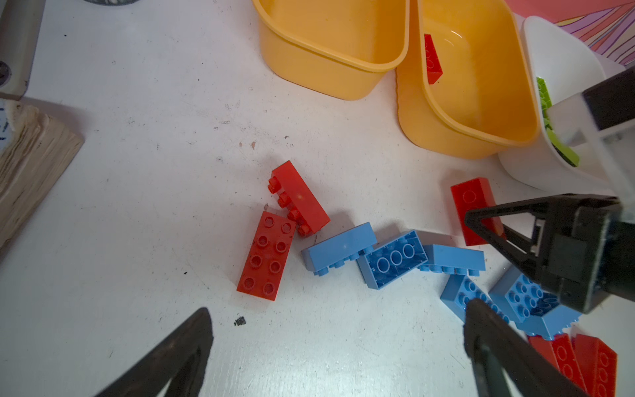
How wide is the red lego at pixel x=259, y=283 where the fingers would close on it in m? 0.031
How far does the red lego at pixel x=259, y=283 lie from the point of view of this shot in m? 0.181
